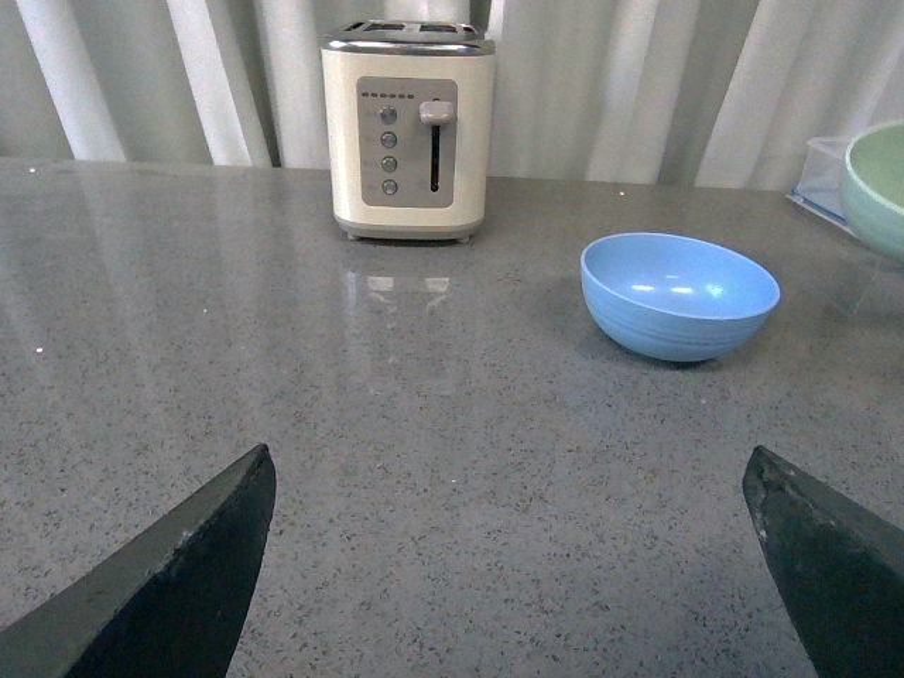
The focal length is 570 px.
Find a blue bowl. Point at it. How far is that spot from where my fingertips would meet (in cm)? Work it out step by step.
Where the fingertips would meet: pixel (500, 465), depth ≈ 10.2 cm
Blue bowl: pixel (680, 295), depth ≈ 46.4 cm
Ahead = object depth - fingertip depth = 46.4 - 10.2 = 36.2 cm
Right of the fingertips ≈ 18.0 cm
Down from the fingertips ≈ -6.4 cm
Total distance = √(ahead² + right² + down²) = √(36.2² + 18.0² + (-6.4)²) = 40.9 cm
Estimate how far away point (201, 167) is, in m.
0.770
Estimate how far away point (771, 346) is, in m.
0.434
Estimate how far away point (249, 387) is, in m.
0.361
